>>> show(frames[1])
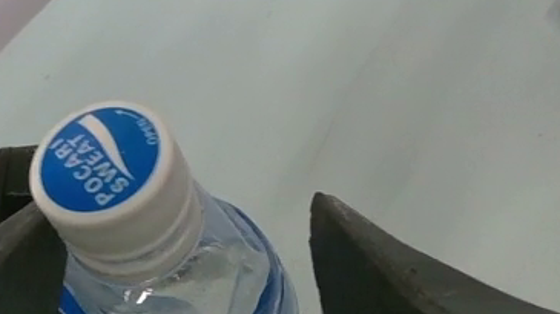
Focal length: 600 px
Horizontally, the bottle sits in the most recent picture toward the left.
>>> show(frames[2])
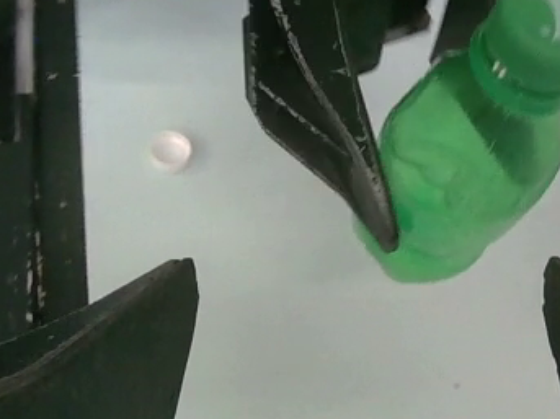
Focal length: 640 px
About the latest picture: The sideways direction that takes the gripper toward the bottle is right.
